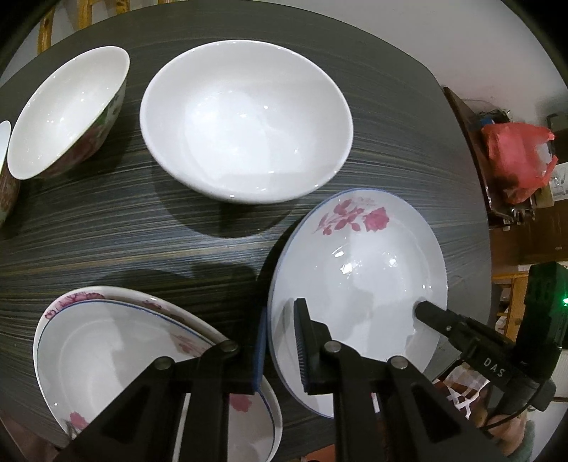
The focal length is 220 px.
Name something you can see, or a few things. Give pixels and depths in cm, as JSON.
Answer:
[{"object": "white bowl", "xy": [245, 121], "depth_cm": 13.1}, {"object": "rose plate", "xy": [359, 270], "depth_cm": 15.3}]

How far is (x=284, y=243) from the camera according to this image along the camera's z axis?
0.491 ft

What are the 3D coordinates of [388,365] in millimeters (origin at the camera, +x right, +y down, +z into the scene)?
(39, 45, 64)

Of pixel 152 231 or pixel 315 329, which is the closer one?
pixel 315 329

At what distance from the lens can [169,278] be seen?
12.5 cm

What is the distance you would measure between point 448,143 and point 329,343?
36.8 cm

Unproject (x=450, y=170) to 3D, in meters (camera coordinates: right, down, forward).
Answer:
(0.250, -0.107, 0.236)

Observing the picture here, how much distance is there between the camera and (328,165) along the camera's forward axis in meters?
0.11

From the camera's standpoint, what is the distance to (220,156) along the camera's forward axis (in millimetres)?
126

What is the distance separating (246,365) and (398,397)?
5.4 cm

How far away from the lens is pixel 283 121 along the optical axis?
133 mm

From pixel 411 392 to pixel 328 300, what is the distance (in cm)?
9.4

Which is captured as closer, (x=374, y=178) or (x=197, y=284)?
(x=197, y=284)

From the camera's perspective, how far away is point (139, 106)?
0.12 metres

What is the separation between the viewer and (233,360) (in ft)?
0.23

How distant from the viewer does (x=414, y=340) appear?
0.16m

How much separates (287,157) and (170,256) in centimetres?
9.9

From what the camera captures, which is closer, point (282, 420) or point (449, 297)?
point (282, 420)
